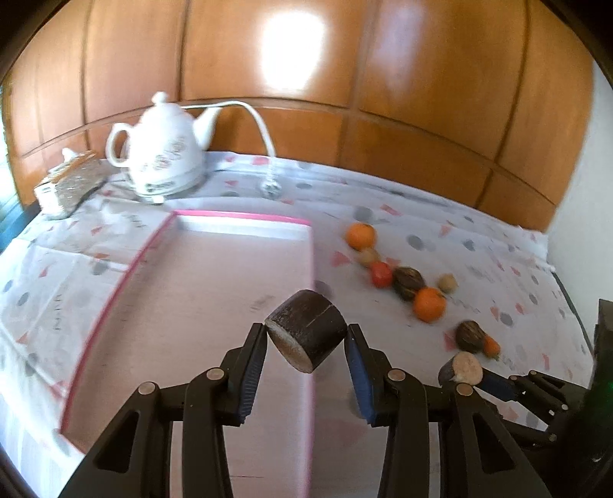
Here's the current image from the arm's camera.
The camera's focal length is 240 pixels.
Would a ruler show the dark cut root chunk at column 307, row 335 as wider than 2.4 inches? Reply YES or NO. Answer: NO.
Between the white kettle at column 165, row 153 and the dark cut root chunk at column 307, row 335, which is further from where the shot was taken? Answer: The white kettle.
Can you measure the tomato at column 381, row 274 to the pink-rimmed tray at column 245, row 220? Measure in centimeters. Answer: 17.7 centimeters.
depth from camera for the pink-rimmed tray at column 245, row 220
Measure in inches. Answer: 11.3 inches.
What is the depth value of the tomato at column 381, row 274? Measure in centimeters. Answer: 25.4 centimeters.
